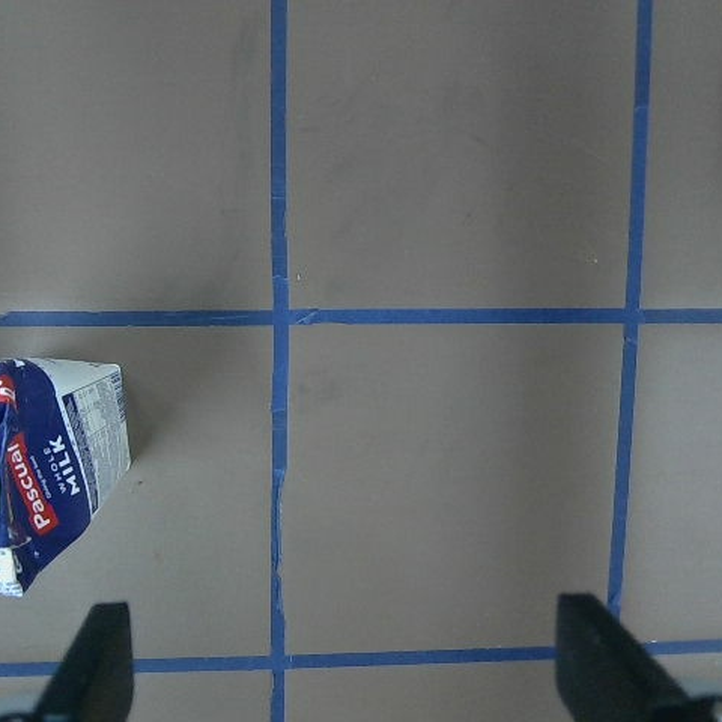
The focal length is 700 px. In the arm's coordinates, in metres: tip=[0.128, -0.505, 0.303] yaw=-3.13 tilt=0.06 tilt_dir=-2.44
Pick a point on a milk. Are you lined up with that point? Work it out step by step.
Milk: pixel (0, 476)
Going straight down, the gripper lands at: (284, 425)
Gap right in the image: about -0.119 m
Gap up in the image: about 0.009 m (measured parallel to the ground, though from here the point appears below the landing spot)
Image right, in the arm's axes = (cos(yaw), sin(yaw)) = (cos(-3.13), sin(-3.13)) = (-1.000, -0.012)
Image up, in the arm's axes = (-sin(yaw), cos(yaw)) = (0.012, -1.000)
Move = gap right * image right + gap up * image up = -0.119 * (-1.000, -0.012) + 0.009 * (0.012, -1.000) = (0.119, -0.008) m
Target = tip + move = (0.128, -0.505) + (0.119, -0.008) = (0.247, -0.513) m
Distance to move = sqrt(0.119^2 + (-0.008)^2) = 0.119 m
Lined up (within 0.02 m)? 0.119 >= 0.02, so no
